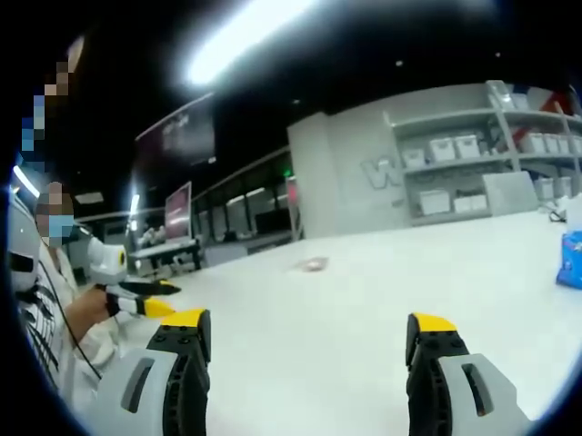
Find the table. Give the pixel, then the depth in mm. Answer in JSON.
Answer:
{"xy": [364, 309], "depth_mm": 247}

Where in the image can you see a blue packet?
(571, 259)

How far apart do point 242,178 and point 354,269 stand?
171.37 inches

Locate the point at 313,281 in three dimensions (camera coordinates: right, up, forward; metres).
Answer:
(0.023, -0.129, 0.428)

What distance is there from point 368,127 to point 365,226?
158.0 cm

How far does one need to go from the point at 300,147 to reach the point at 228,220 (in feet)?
8.47

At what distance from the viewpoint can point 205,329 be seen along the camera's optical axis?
0.09 m

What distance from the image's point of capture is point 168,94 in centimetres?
167.3

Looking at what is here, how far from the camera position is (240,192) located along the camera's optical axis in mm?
4367

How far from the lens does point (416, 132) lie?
196.9 centimetres

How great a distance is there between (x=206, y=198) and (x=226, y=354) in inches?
206.63

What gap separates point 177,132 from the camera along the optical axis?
0.68 metres

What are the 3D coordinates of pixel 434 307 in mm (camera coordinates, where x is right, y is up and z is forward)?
(171, -108, 192)

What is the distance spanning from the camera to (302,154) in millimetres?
3321

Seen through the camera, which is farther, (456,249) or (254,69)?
(254,69)

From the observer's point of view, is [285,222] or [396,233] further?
[285,222]

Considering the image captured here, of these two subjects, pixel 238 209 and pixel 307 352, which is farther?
pixel 238 209

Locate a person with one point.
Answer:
[45, 300]

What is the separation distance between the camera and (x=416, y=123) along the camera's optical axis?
1773mm

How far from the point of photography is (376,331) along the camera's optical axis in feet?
0.61
